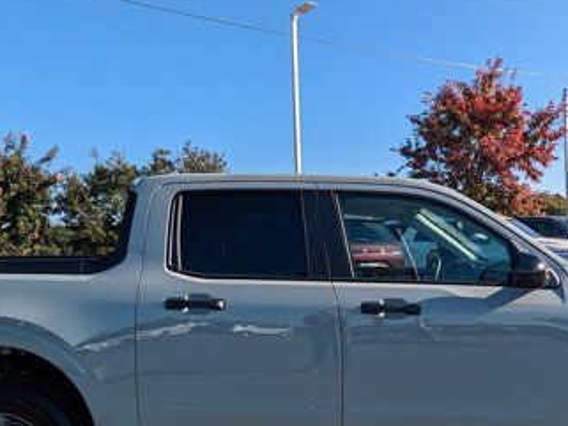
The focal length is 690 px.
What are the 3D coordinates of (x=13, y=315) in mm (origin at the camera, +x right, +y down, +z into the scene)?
(-1349, 518, 3510)

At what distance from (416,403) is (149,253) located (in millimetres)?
1565

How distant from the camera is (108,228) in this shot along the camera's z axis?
54.3 ft

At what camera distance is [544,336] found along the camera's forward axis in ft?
10.9

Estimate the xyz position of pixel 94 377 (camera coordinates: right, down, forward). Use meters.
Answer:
(-0.94, 0.82, 3.47)

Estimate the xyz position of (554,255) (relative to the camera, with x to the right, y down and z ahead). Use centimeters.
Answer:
(142, 22, 356)

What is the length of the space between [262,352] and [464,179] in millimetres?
21999

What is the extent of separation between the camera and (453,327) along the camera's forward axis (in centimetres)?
334

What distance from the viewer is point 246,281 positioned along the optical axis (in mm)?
3516

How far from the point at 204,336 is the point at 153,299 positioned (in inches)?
12.7

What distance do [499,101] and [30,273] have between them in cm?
2302

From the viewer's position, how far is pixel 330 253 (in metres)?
3.58

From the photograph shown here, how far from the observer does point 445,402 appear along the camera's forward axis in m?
3.35

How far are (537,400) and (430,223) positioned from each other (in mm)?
1053

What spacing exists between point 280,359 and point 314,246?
2.01 ft

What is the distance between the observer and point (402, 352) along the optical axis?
132 inches

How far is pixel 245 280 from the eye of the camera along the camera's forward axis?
3531 millimetres

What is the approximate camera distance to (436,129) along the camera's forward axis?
24.5 m
